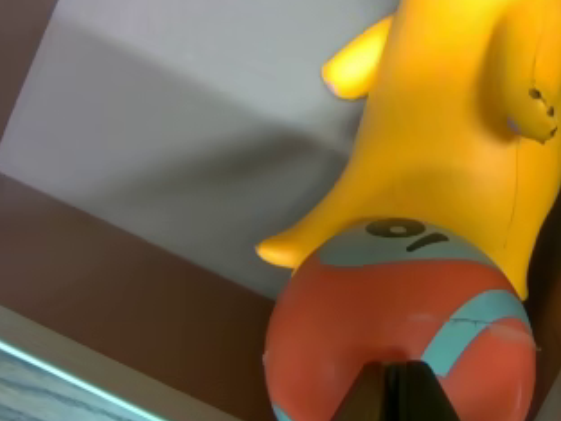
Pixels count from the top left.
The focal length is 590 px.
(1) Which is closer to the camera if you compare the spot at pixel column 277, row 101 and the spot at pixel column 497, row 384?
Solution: spot at pixel column 497, row 384
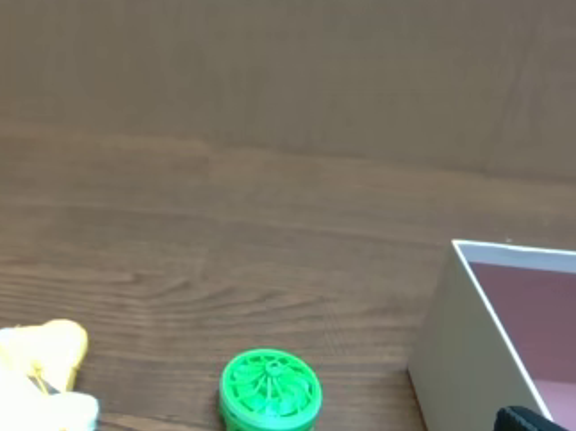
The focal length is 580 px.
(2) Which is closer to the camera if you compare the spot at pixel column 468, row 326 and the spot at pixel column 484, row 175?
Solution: spot at pixel column 468, row 326
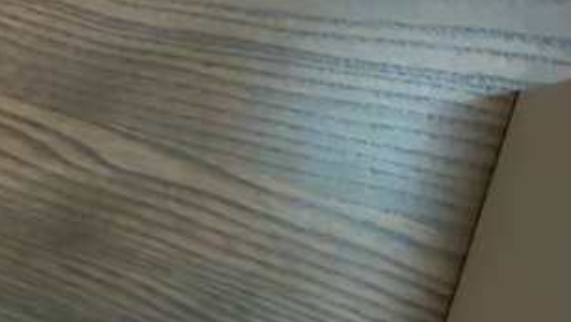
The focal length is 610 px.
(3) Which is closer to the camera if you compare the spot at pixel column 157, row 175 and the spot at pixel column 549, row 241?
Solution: spot at pixel column 549, row 241
